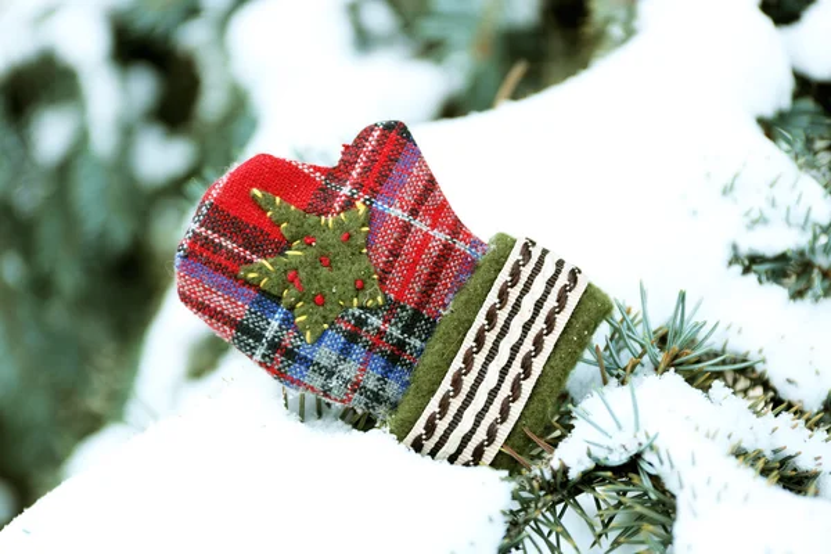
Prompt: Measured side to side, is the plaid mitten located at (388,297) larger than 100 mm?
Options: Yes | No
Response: No

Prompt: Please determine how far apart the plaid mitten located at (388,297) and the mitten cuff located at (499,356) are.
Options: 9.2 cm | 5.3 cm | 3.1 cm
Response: 3.1 cm

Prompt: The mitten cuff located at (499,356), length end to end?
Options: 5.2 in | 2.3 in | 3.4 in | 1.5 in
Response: 2.3 in

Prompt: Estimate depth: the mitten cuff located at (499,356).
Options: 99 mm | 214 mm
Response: 214 mm

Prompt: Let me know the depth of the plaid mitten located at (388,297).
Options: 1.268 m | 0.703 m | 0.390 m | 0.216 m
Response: 0.216 m

